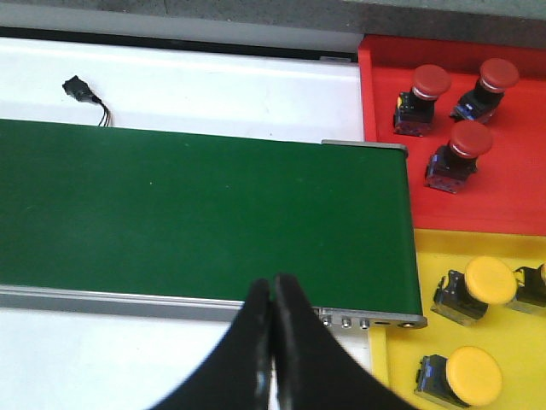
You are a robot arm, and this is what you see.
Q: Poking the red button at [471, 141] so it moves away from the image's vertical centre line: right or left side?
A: Left
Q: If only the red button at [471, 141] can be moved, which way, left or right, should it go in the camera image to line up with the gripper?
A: Left
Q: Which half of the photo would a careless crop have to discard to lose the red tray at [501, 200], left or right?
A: Right
